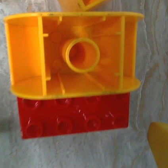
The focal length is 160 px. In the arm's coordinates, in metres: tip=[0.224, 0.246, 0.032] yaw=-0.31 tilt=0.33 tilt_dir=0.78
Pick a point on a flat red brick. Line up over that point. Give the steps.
Flat red brick: at (73, 119)
Spot straight below the gripper: (71, 131)
Error right in the image ≈ 0.001 m
Error up in the image ≈ 0.011 m
Image right, in the arm's axes = (cos(yaw), sin(yaw)) = (cos(-0.31), sin(-0.31)) = (0.952, -0.305)
Image up, in the arm's axes = (-sin(yaw), cos(yaw)) = (0.305, 0.952)
Move = error right × image right + error up × image up = 0.001 × (0.952, -0.305) + 0.011 × (0.305, 0.952) = (0.004, 0.010) m
Goal = tip + move = (0.224, 0.246) + (0.004, 0.010) = (0.228, 0.256) m
Distance to move = √(0.004² + 0.010²) = 0.011 m
Lined up to begin with (within 0.02 m)? 0.011 < 0.02, so yes
